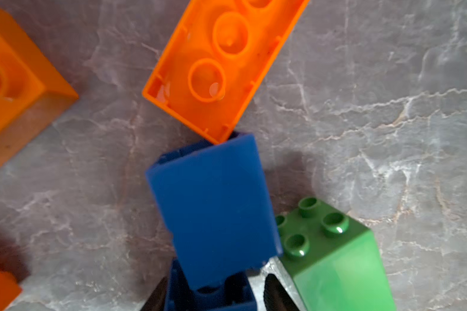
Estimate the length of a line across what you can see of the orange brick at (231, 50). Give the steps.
True span ≈ 3.2 cm
Edges: (180, 20), (267, 72)
Apparent span = √((267 − 180)² + (72 − 20)²) = 101 px
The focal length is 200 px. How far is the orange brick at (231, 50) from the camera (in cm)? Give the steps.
Distance = focal length × true span / apparent span = 200 × 3.2 / 101 = 6.3 cm
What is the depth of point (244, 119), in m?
0.086
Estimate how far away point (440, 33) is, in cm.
9.1
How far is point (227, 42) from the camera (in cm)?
6.9
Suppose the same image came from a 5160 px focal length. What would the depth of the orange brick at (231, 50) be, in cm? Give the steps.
Distance = focal length × true span / apparent span = 5160 × 3.2 / 101 = 163.5 cm
